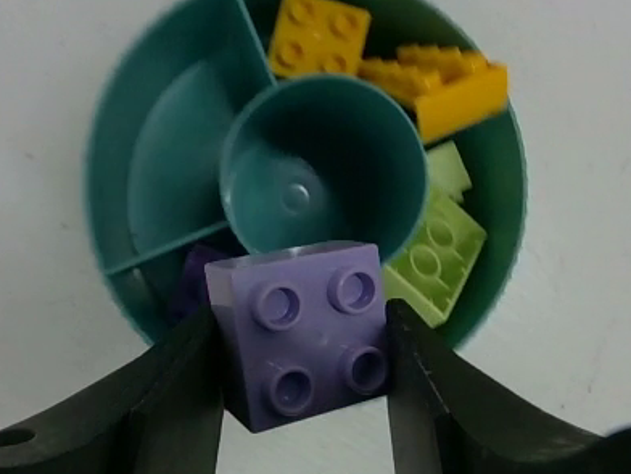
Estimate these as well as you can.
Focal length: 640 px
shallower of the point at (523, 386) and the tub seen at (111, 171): tub seen at (111, 171)
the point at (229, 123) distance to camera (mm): 284
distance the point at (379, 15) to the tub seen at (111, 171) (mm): 113
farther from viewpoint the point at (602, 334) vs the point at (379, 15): point at (602, 334)
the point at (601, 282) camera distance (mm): 324
